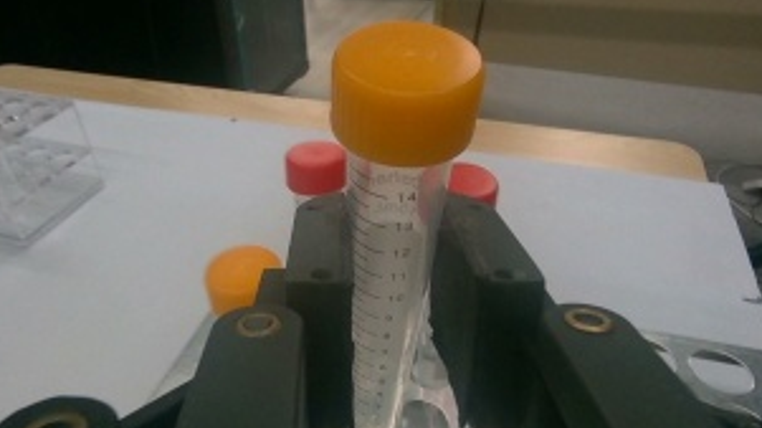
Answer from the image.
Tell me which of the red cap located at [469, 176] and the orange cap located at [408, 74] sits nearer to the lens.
orange cap
